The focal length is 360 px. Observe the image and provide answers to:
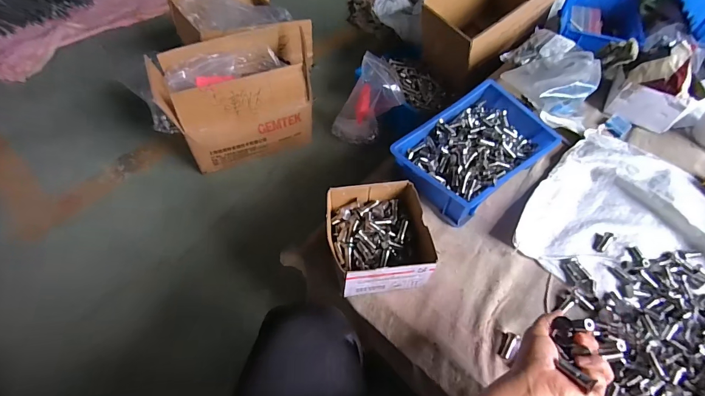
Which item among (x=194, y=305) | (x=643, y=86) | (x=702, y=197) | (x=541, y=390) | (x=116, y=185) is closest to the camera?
(x=541, y=390)

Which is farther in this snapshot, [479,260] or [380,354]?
[380,354]

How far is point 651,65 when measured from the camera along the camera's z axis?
77.0 cm

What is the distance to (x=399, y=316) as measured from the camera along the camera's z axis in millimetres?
532

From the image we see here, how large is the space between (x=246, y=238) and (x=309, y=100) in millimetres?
435

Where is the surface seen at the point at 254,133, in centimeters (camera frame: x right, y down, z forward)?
(-27.4, -18.0, 102.1)

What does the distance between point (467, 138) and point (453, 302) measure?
28.3cm

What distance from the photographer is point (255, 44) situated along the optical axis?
110.1 centimetres

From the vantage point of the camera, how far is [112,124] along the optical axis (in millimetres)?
1258

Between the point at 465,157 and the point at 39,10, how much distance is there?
1.973 metres

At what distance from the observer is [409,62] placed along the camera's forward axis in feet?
4.037

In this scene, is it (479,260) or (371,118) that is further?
(371,118)

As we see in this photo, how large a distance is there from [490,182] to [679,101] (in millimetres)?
506

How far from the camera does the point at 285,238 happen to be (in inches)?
42.35

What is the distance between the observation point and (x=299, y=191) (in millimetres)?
1128

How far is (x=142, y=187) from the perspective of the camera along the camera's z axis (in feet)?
3.510

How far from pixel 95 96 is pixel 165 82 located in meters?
0.518

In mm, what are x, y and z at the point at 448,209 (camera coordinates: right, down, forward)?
(162, 19, 616)

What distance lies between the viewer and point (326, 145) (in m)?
1.135

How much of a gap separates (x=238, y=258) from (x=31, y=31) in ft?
4.654

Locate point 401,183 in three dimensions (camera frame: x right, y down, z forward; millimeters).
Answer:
(77, -23, 573)

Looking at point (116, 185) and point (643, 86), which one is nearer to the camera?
point (643, 86)

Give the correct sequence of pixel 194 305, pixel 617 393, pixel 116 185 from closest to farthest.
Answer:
1. pixel 617 393
2. pixel 194 305
3. pixel 116 185
